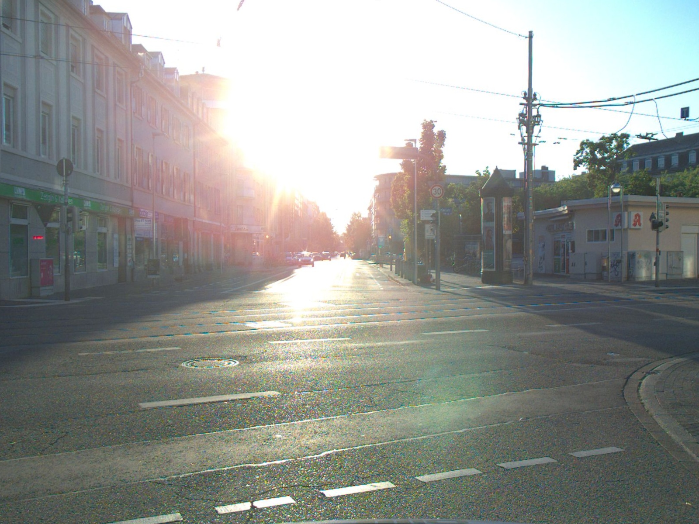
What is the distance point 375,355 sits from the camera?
10418 millimetres

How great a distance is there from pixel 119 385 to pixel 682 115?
63.9 ft

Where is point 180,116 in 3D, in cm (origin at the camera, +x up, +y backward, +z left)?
(961, -4927, 1169)

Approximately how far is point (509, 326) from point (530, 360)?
410cm

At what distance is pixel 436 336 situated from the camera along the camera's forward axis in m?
12.4

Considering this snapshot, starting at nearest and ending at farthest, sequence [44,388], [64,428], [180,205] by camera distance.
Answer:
[64,428], [44,388], [180,205]

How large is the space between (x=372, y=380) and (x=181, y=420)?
8.57 ft

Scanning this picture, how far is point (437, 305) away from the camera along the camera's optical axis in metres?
19.2

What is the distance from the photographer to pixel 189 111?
5013cm

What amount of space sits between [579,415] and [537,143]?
87.8ft

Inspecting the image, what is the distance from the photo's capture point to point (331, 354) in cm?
1040

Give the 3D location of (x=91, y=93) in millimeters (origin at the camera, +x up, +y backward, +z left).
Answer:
(7236, -32125, 11607)

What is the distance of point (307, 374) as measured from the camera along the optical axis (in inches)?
341

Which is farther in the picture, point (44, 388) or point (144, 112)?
point (144, 112)

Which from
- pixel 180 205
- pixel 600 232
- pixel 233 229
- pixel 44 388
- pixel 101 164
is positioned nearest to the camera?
pixel 44 388

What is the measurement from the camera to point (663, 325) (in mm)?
14081

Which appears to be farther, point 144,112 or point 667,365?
point 144,112

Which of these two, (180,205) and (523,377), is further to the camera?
(180,205)

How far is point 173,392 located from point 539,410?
154 inches

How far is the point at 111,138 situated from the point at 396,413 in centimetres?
3116

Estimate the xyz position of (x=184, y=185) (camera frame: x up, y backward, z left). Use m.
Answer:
(5.13, -50.19, 11.61)

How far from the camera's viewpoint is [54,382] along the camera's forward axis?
8.33 m

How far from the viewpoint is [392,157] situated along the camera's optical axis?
29321mm
